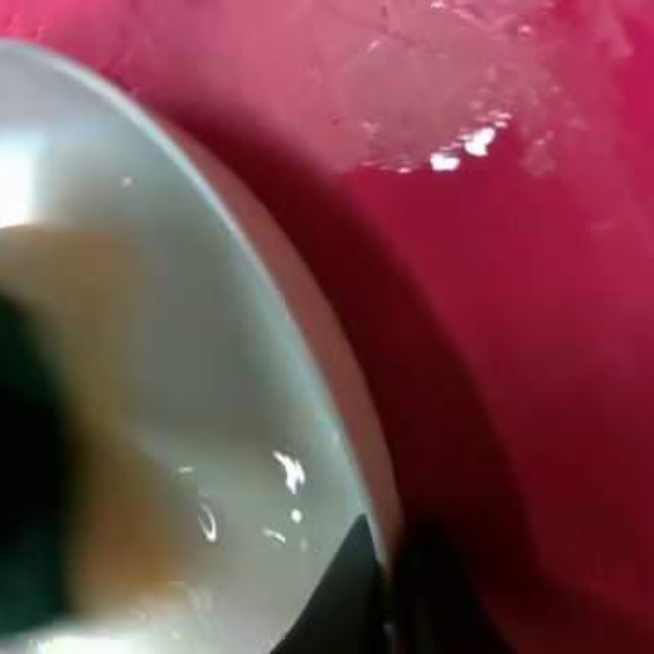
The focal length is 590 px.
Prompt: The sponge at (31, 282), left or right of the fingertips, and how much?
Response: Left by 88 millimeters.

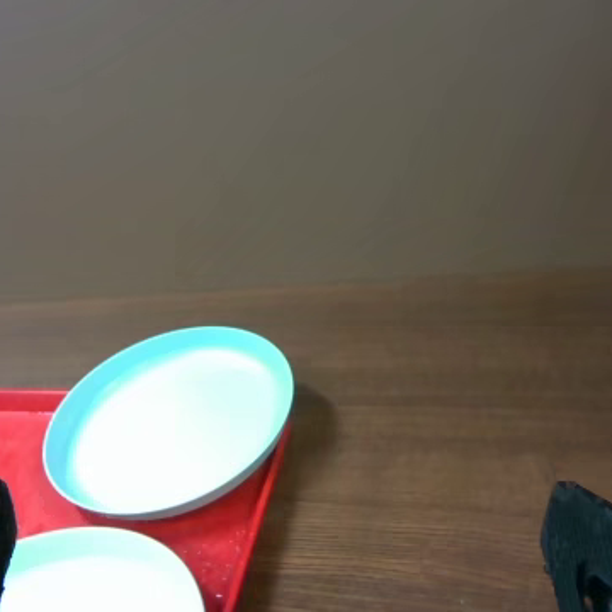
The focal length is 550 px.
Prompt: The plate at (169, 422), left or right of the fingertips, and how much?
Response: Left by 84 millimeters.

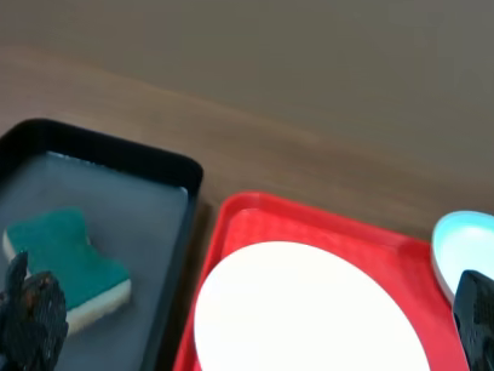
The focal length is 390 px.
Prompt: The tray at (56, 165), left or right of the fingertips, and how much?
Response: Left by 204 millimeters.

